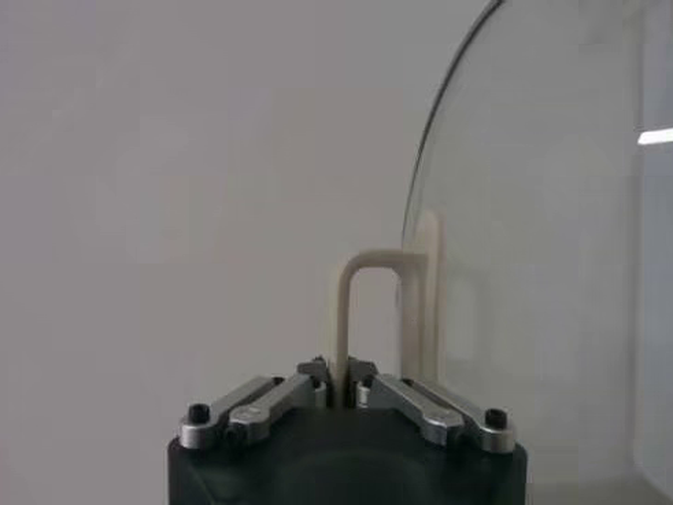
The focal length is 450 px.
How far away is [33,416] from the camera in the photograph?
606 mm

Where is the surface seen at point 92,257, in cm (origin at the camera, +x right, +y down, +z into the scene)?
(-33.0, 0.7, 59.3)

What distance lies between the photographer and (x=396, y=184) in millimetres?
561

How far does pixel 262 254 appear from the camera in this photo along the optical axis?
0.576 metres

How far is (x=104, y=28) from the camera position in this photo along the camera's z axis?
58.5 centimetres

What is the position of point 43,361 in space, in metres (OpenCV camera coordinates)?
(-0.407, 0.151, 0.602)

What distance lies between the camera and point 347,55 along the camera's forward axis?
1.842ft

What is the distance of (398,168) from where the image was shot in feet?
1.837

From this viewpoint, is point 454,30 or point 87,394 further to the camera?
point 87,394

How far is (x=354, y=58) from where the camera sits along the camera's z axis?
56.1 cm

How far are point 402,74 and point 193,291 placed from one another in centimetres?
38.0

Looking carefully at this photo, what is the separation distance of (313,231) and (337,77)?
0.194 m

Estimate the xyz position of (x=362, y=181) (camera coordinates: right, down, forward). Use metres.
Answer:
(0.032, -0.087, 0.564)

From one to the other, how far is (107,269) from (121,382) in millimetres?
153

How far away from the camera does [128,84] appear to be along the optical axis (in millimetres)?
587

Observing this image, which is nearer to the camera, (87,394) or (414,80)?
(414,80)

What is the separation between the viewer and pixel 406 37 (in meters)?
0.555

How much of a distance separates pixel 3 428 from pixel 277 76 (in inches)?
24.30

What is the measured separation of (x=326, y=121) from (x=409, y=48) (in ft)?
0.435

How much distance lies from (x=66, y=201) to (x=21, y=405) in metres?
0.294
